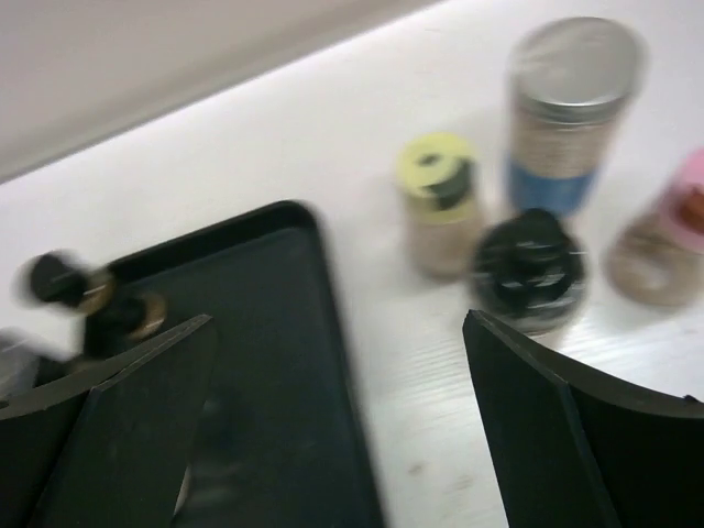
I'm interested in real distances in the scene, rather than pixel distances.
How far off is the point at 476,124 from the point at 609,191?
0.124 metres

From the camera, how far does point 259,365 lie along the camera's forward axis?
0.351 metres

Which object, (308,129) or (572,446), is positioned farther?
(308,129)

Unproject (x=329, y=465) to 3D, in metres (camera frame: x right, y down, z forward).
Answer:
(-0.017, 0.141, 0.306)

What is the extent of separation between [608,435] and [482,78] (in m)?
0.404

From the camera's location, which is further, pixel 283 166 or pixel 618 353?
pixel 283 166

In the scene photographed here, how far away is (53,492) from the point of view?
69 mm

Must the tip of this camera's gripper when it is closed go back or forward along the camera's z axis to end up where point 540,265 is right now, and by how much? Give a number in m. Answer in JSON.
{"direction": "forward", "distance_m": 0.048}

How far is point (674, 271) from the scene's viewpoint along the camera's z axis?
0.259m

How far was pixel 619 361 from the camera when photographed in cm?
28.4

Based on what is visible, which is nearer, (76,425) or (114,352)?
(76,425)

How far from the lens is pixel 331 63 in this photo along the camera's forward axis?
46.5 centimetres

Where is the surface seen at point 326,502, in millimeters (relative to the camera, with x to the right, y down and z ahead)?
(-19, 162, 298)

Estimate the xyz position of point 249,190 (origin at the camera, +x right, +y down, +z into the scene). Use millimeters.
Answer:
(-103, -76, 426)

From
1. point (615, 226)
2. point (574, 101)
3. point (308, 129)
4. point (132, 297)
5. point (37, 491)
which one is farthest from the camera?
point (308, 129)

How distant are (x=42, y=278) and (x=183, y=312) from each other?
0.373 feet

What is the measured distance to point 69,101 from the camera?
497mm

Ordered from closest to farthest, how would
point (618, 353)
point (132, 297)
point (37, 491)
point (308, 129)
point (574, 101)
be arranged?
1. point (37, 491)
2. point (574, 101)
3. point (618, 353)
4. point (132, 297)
5. point (308, 129)

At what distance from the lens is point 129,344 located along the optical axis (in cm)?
39.3

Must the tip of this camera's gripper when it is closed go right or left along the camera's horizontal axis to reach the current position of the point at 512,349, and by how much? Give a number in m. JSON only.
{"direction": "right", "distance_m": 0.043}

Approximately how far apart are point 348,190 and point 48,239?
34.7cm

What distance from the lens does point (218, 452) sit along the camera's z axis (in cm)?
33.2

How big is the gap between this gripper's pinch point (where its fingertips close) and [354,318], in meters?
0.197

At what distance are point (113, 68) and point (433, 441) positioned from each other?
500 mm

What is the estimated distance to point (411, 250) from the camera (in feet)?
1.118

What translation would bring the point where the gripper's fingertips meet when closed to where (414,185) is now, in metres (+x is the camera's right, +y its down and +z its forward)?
(0.040, -0.067, 0.104)

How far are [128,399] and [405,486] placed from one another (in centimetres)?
24.5
